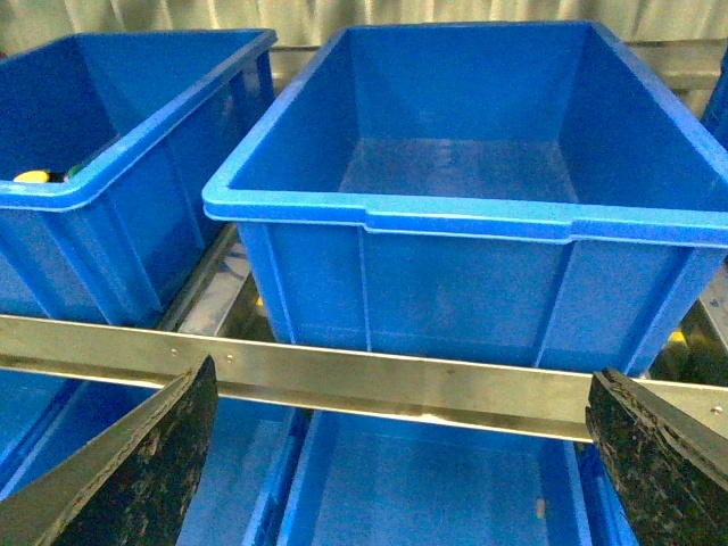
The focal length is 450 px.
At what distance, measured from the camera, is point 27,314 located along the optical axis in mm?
454

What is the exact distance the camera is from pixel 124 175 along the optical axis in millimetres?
387

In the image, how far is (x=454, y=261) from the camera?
306 millimetres

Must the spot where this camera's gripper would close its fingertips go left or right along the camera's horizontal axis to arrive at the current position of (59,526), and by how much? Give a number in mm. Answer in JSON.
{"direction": "left", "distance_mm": 47}

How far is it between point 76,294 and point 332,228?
0.27 meters

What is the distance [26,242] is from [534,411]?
0.45 meters

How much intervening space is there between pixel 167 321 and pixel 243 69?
36.1 cm

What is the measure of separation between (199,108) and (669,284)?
1.541 ft

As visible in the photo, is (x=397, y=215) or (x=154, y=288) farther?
(x=154, y=288)

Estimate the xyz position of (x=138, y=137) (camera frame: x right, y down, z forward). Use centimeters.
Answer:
(-19.4, -12.2, 38.7)

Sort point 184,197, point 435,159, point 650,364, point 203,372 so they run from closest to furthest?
point 203,372 → point 650,364 → point 184,197 → point 435,159

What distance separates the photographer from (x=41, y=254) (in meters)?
0.39

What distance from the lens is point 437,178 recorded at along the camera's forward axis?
651mm

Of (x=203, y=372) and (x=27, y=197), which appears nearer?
(x=203, y=372)

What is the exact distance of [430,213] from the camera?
27.0cm

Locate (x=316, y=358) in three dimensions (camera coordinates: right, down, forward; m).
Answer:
(-0.040, 0.068, 0.385)

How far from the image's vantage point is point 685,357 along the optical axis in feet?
1.26

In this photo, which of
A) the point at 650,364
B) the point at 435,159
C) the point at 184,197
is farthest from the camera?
the point at 435,159

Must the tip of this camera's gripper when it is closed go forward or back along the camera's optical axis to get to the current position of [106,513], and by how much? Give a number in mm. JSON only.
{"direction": "back", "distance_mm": 36}

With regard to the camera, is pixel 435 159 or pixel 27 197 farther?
pixel 435 159

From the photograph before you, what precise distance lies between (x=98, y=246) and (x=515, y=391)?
1.183 feet

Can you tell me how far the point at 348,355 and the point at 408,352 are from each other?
0.176ft

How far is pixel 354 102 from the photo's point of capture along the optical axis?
0.71 m

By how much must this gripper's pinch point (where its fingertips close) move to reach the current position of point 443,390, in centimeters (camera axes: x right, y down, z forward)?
(6.0, 7.3, 28.5)

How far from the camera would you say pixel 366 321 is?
0.36 meters

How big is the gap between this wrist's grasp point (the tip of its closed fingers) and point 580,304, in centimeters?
25.9

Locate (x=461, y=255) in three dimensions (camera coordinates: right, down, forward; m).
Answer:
(0.065, -0.016, 0.302)
